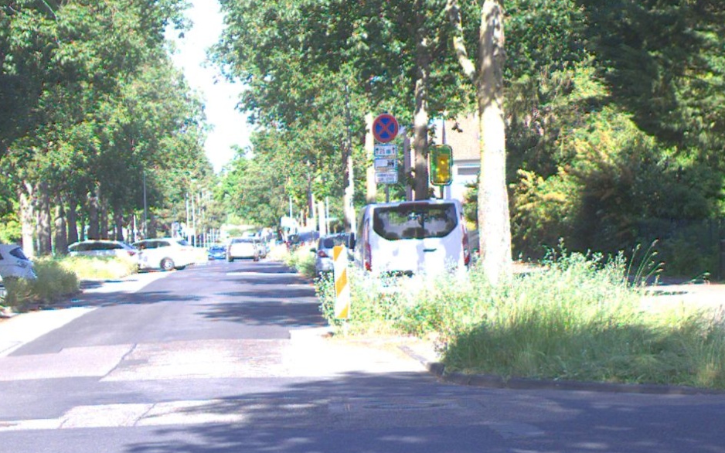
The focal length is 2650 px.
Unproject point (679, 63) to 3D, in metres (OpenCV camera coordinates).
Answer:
(5.23, -2.68, 44.11)

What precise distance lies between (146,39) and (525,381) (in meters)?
25.4

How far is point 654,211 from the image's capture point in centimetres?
6407

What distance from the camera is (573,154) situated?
254ft

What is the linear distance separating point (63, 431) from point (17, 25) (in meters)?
30.8

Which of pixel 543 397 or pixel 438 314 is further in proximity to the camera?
pixel 438 314

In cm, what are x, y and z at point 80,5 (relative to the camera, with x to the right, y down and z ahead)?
(-548, -428, 5139)

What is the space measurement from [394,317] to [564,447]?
767 inches

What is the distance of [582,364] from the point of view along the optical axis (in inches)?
997

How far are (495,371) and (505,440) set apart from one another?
310 inches

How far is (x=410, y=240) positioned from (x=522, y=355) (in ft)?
58.9

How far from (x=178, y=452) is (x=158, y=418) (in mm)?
3888

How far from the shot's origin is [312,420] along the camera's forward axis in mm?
21256

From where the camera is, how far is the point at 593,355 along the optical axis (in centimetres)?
2552

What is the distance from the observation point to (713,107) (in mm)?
44712

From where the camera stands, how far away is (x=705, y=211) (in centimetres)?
6329

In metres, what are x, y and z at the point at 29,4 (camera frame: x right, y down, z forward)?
(-6.43, -4.27, 51.13)

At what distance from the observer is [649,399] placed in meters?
23.1

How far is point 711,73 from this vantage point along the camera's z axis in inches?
1888
